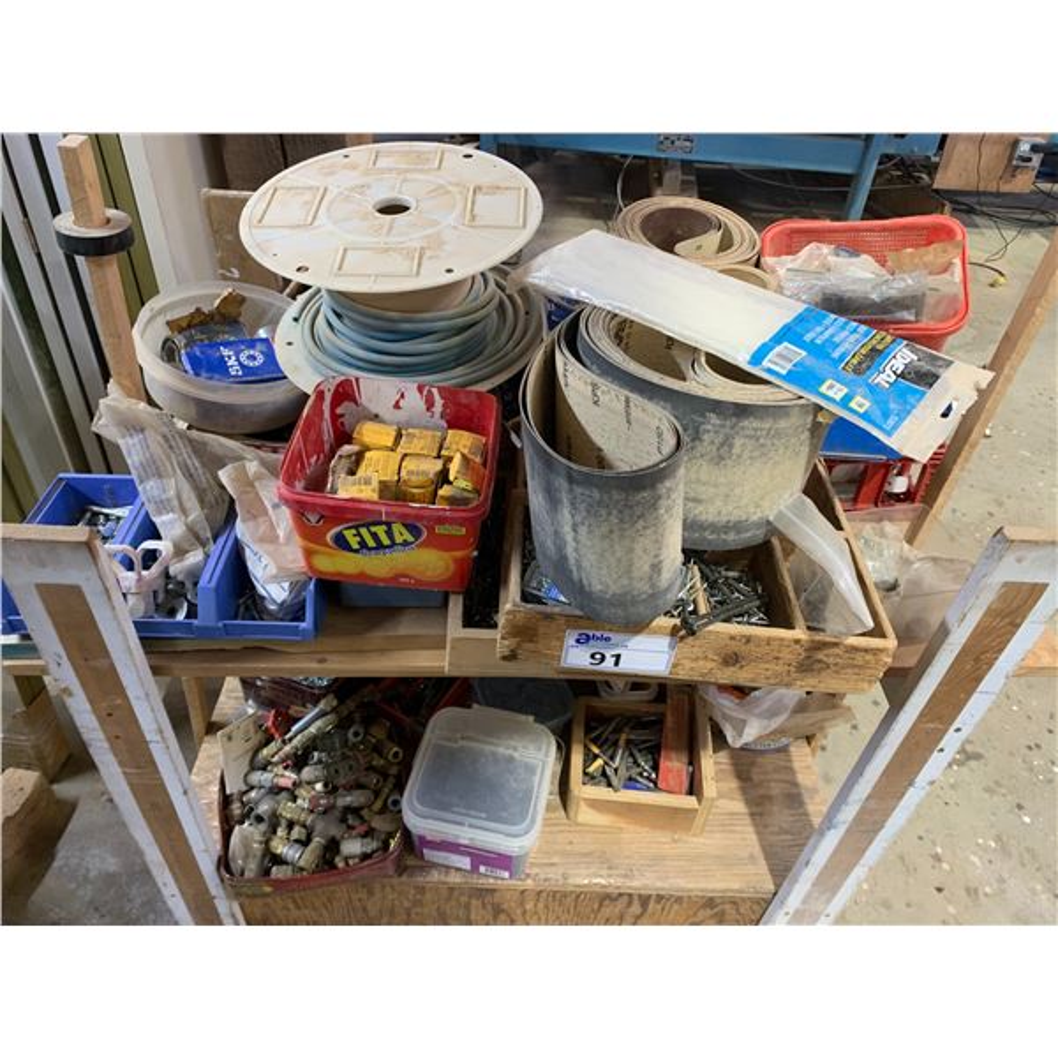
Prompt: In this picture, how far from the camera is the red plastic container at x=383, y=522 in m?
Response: 1.075 m from the camera.

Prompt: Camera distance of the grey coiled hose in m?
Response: I'd say 1.204 m.

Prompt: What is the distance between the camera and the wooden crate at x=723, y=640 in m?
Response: It's about 1.084 m away.

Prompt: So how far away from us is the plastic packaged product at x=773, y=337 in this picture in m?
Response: About 1.028 m.

